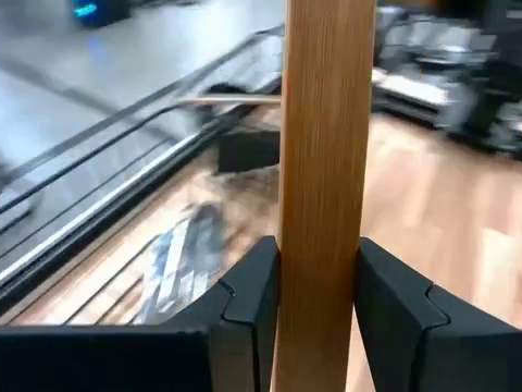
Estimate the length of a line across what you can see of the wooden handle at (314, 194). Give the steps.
True size ≈ 2.1 cm
Edges: (280, 193), (362, 197)
Size in pixels = √((362 − 280)² + (197 − 193)²) = 82 px
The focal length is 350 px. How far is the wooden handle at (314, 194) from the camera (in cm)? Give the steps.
Distance = focal length × true size / size in pixels = 350 × 2.1 / 82 = 9.0 cm
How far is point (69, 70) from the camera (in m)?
2.50
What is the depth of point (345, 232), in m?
0.09
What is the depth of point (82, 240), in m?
0.39
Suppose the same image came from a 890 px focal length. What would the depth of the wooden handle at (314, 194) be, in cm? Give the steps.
Distance = focal length × true size / size in pixels = 890 × 2.1 / 82 = 22.8 cm
